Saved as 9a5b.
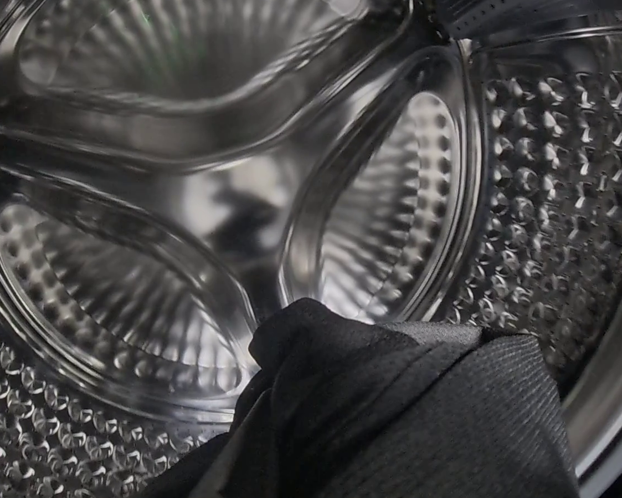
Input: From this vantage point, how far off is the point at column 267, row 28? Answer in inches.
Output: about 7.3 in
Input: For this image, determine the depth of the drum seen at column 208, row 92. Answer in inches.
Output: about 7.3 in
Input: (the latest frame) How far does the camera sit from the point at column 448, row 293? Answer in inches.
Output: about 11.8 in
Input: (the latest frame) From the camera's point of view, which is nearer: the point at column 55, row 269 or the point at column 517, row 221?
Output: the point at column 55, row 269
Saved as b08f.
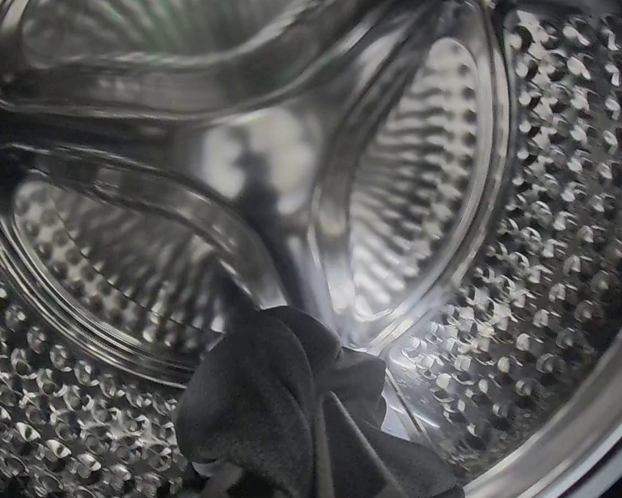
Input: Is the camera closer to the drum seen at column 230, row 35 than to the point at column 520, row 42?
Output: yes
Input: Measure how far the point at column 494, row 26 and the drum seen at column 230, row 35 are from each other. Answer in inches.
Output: about 9.7 in
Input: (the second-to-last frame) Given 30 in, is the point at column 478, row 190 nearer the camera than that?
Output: yes
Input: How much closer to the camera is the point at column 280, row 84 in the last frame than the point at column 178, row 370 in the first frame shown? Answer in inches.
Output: 3.9 in
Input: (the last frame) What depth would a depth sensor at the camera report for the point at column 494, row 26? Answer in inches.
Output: about 7.9 in
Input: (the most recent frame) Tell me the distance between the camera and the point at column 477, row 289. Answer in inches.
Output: about 10.9 in
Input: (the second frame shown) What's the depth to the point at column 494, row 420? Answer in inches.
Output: about 8.1 in
